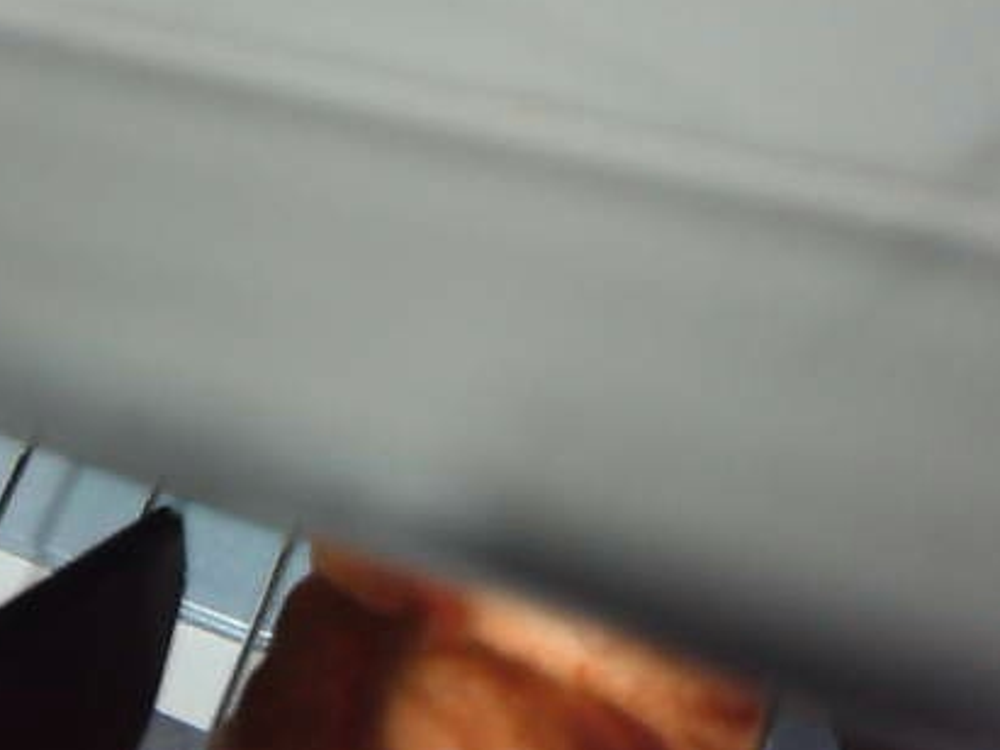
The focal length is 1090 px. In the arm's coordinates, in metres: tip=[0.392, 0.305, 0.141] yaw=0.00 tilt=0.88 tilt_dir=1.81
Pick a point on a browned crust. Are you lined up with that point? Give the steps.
Browned crust: at (468, 734)
Going straight down, the gripper lands at: (530, 574)
Gap right in the picture: about 0.003 m
Gap up in the picture: about -0.021 m
Picture right, in the arm's axes = (cos(yaw), sin(yaw)) = (cos(0.00), sin(0.00)) = (1.000, 0.000)
Picture up, in the arm's axes = (-sin(yaw), cos(yaw)) = (0.000, 1.000)
Move = gap right * picture right + gap up * picture up = 0.003 * (1.000, 0.000) + (-0.021) * (0.000, 1.000) = (0.003, -0.021) m
Goal = tip + move = (0.392, 0.305) + (0.003, -0.021) = (0.395, 0.284) m
Length of the move = sqrt(0.003^2 + (-0.021)^2) = 0.021 m
Lined up (within 0.02 m)? 0.021 >= 0.02, so no
